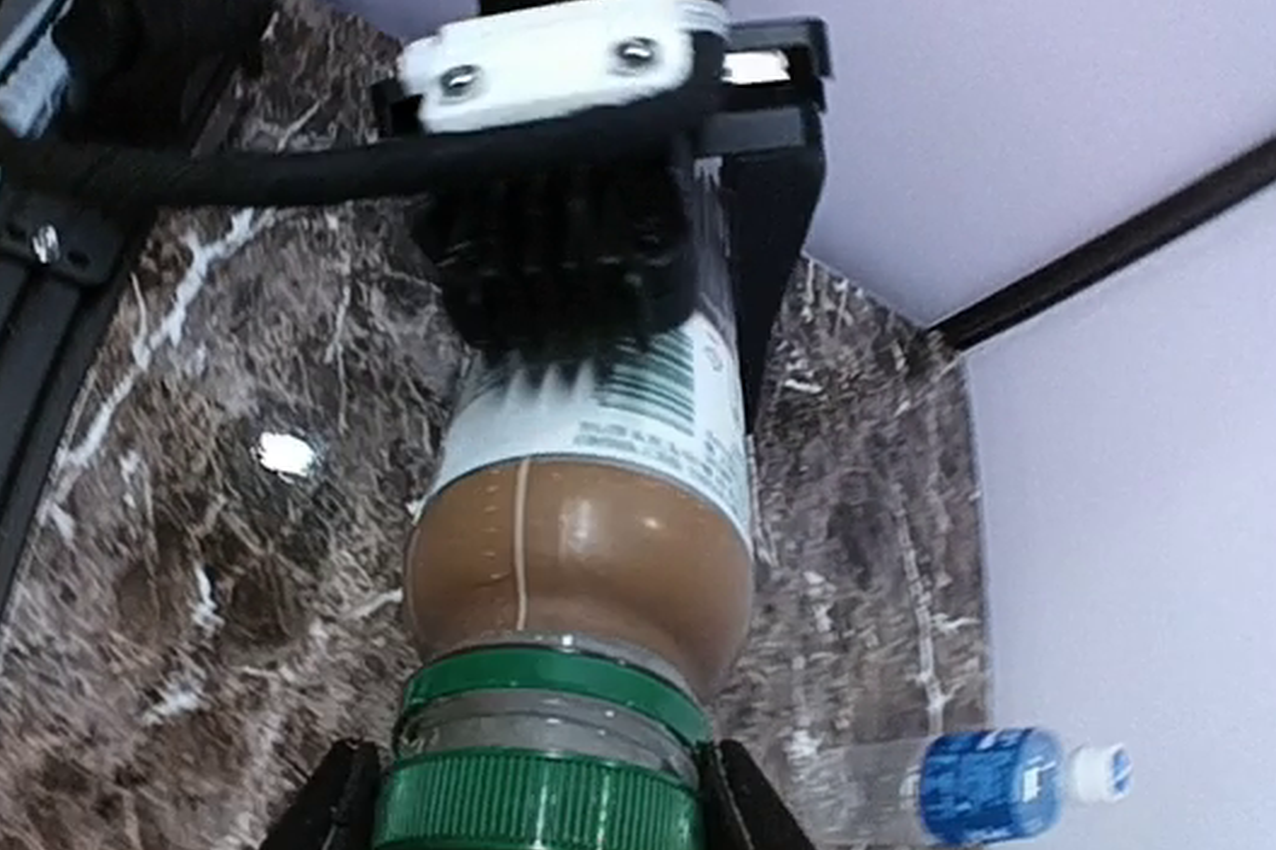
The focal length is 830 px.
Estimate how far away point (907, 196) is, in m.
0.664
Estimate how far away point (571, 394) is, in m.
0.105
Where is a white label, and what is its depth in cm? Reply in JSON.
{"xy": [663, 414], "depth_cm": 10.5}
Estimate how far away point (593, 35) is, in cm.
11.1
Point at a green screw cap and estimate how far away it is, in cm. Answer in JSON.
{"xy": [549, 843], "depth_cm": 6.8}
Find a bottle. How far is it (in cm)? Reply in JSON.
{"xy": [989, 783], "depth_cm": 34.8}
